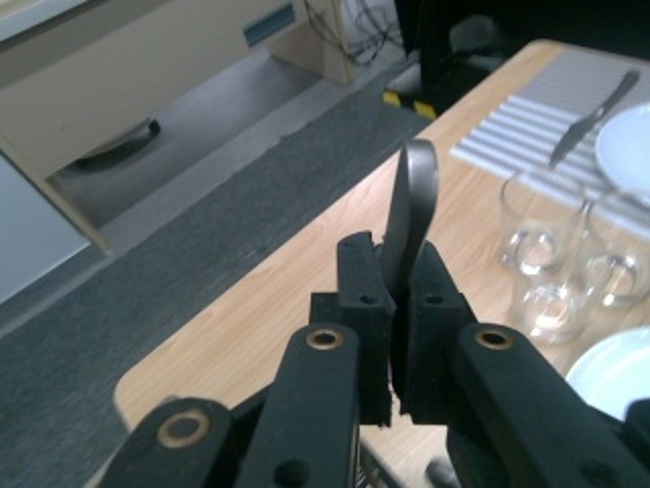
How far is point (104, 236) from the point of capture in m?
1.572

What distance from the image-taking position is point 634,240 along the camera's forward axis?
1.338 ft

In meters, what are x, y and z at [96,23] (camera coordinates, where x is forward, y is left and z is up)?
(1.203, 0.620, 0.598)

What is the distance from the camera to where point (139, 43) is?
1297 mm

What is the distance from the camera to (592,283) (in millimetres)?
389

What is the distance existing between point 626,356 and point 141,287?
1309 mm

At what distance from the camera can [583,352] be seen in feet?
1.260

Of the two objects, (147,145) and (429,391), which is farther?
(147,145)

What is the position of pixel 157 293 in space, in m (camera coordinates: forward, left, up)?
(1.348, 0.507, -0.151)

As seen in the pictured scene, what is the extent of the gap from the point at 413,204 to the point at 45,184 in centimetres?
149.4

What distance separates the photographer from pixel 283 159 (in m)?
1.631

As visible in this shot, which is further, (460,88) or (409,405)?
(460,88)

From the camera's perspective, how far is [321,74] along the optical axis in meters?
1.954

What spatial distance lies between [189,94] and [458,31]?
1.227m

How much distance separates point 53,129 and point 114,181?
0.524 metres

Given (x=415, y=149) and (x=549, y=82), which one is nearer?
(x=415, y=149)

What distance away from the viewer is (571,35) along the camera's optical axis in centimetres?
110.2

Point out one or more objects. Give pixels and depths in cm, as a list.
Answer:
- metal utensil [413,198]: 7.4 cm
